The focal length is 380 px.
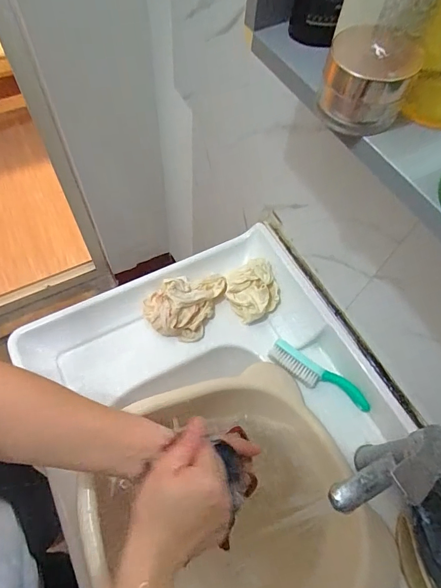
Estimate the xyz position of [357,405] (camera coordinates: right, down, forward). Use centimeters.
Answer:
(19.9, 16.5, 57.0)

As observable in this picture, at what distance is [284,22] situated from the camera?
1.127 feet

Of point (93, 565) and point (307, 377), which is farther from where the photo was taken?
point (307, 377)

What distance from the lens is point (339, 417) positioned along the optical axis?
0.575 m

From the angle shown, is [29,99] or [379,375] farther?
[29,99]

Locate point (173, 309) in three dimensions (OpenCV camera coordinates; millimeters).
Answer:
(-73, 24, 572)

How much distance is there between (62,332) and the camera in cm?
58.1

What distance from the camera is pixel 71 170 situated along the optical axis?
1.139 meters

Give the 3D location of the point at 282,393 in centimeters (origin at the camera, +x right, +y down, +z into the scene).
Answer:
(9.2, 15.0, 57.2)

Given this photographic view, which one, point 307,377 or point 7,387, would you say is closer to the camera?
point 7,387

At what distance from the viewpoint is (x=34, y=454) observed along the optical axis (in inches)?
13.16

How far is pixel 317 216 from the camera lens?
560 mm

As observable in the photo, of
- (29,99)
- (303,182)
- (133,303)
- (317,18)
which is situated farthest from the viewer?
(29,99)

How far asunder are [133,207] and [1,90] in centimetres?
156.0

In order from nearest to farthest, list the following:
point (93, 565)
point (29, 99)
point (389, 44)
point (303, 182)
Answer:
1. point (389, 44)
2. point (93, 565)
3. point (303, 182)
4. point (29, 99)

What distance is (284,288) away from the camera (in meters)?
0.642

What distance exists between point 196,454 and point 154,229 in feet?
3.620

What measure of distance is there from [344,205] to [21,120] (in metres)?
2.285

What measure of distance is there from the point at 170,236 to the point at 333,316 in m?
0.885

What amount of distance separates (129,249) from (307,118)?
1.055 m

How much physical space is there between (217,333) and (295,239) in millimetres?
198

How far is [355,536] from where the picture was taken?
0.504m

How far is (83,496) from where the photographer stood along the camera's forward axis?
38.3 centimetres
